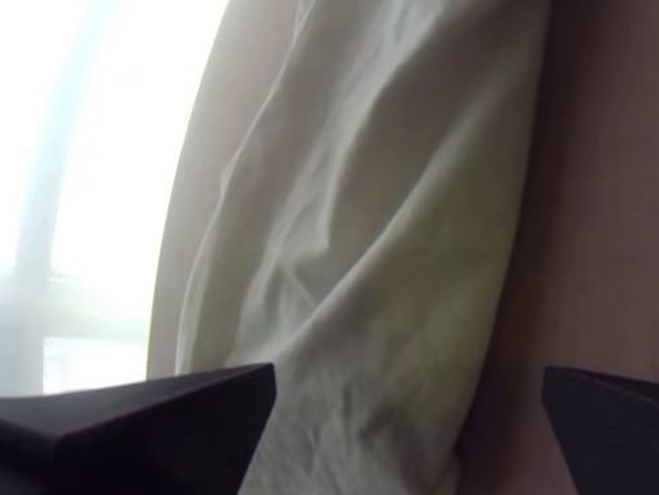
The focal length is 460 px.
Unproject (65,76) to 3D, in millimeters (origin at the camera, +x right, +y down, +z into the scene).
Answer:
(-392, -244, 550)

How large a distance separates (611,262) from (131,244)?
624 millimetres

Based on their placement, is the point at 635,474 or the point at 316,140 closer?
the point at 635,474

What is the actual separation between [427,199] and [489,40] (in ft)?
0.219

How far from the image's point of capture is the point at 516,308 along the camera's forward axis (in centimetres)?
15.4

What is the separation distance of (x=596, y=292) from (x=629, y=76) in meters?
0.079

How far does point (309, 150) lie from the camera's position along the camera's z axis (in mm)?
220

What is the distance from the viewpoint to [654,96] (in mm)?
120

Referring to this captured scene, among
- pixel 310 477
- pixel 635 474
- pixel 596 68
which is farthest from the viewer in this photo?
pixel 310 477

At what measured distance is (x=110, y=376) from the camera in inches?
23.90

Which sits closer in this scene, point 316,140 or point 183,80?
point 316,140

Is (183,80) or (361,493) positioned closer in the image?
(361,493)

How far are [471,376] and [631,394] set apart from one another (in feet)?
0.300

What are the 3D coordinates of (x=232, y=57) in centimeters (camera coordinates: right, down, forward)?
(-10.3, -19.0, 42.9)

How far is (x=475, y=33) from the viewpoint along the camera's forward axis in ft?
0.501

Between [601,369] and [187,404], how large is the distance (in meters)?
0.123

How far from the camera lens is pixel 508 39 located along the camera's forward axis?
0.495 ft

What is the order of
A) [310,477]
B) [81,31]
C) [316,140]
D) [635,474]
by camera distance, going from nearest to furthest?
1. [635,474]
2. [310,477]
3. [316,140]
4. [81,31]

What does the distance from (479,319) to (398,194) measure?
56 millimetres

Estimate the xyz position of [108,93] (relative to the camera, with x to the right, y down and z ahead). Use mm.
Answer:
(-330, -221, 587)

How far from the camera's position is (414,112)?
165 mm

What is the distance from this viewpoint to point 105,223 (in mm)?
602

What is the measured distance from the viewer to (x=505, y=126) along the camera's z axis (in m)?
0.151
